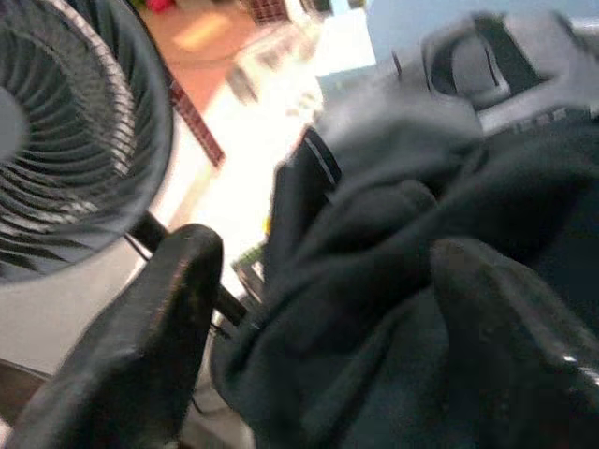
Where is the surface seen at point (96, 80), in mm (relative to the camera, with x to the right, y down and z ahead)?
(-167, -115, 296)

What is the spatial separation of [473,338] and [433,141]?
17.2 centimetres

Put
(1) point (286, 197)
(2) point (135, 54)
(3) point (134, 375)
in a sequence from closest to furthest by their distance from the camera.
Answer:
(3) point (134, 375) < (1) point (286, 197) < (2) point (135, 54)

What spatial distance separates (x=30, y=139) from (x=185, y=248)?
285 mm

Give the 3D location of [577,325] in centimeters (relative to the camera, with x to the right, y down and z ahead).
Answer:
(4.6, 1.7, 6.3)

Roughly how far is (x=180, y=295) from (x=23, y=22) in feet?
0.995

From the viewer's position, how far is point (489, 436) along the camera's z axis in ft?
0.243

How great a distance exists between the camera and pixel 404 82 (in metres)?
0.233

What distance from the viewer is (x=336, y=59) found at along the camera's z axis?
92.9 centimetres

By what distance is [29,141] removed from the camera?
0.285 m

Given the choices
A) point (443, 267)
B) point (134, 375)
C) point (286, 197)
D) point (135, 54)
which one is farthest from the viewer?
point (135, 54)

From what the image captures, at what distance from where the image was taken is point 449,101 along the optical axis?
241mm

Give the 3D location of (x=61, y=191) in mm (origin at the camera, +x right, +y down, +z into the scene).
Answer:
(-207, -28, 314)

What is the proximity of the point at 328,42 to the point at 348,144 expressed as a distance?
2.896 ft

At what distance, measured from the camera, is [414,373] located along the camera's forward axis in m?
0.103

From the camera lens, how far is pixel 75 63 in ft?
0.936

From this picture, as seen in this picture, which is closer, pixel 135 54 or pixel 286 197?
pixel 286 197

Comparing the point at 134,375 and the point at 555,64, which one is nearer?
the point at 134,375

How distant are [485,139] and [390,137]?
0.230 ft

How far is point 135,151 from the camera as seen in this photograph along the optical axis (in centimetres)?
32.4

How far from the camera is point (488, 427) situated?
0.243 ft

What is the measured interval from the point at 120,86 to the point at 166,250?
0.897 ft

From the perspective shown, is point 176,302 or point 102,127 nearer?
point 176,302
